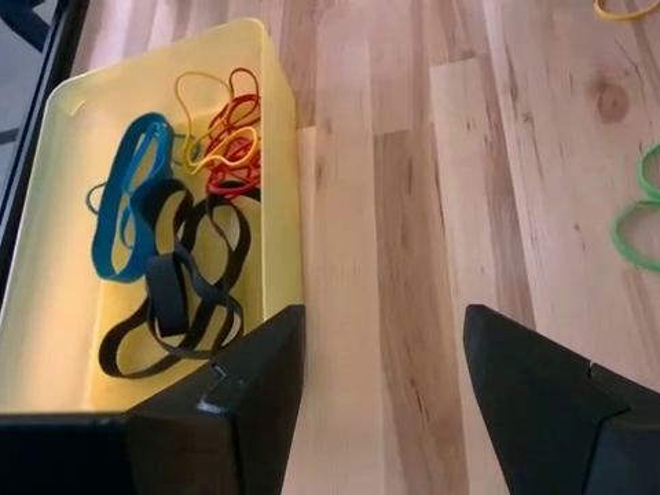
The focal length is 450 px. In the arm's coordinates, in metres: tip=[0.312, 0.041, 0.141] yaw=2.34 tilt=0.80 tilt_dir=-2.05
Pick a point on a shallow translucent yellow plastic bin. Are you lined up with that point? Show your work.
Shallow translucent yellow plastic bin: at (62, 308)
Going straight down, the gripper lands at: (462, 390)
Gap right in the picture ≈ -0.272 m
Gap up in the picture ≈ 0.060 m
Picture right, in the arm's axes = (cos(yaw), sin(yaw)) = (cos(2.34), sin(2.34)) = (-0.696, 0.718)
Picture up, in the arm's axes = (-sin(yaw), cos(yaw)) = (-0.718, -0.696)
Move = gap right × picture right + gap up × picture up = -0.272 × (-0.696, 0.718) + 0.060 × (-0.718, -0.696) = (0.146, -0.237) m
Target = tip + move = (0.312, 0.041) + (0.146, -0.237) = (0.458, -0.196) m
Length of the move = √(0.146² + (-0.237)²) = 0.278 m
Lined up (within 0.02 m)? 0.278 ≥ 0.02, so no
